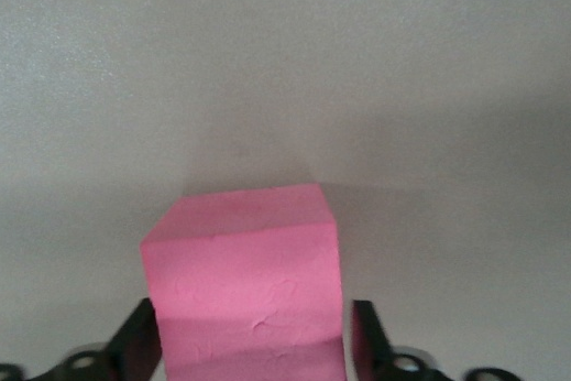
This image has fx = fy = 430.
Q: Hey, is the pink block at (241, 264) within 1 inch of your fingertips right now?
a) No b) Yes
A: a)
